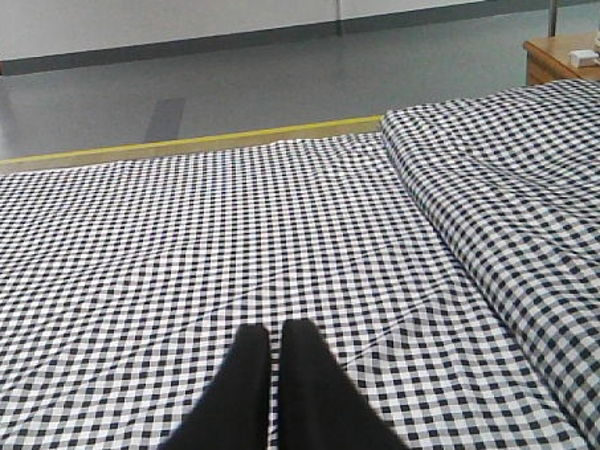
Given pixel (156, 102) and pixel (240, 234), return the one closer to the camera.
pixel (240, 234)
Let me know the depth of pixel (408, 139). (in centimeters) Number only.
129.3
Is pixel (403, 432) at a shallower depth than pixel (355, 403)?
No
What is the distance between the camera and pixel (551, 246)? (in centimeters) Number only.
85.1
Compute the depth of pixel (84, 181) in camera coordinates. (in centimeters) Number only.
142.3
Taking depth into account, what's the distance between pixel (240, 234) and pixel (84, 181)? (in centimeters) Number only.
48.9
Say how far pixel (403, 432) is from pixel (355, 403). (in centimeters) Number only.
65.1
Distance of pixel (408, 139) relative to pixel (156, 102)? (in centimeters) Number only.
275.9
